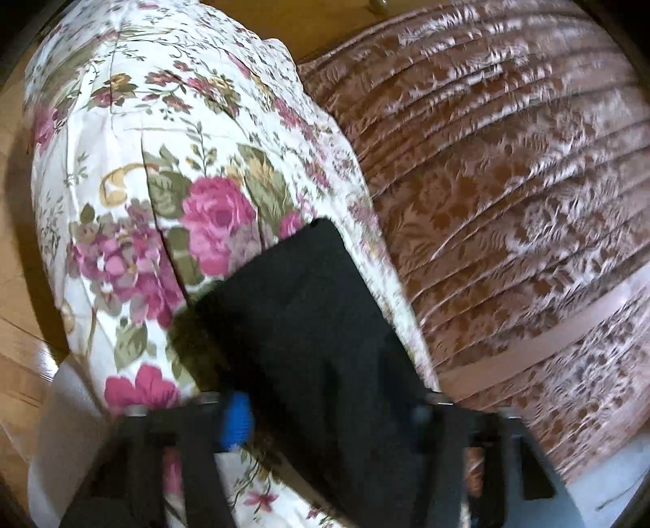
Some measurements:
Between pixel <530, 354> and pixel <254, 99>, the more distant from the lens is pixel <530, 354>.
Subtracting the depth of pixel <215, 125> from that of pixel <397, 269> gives 53.3 cm.
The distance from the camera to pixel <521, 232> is 47.3 cm.
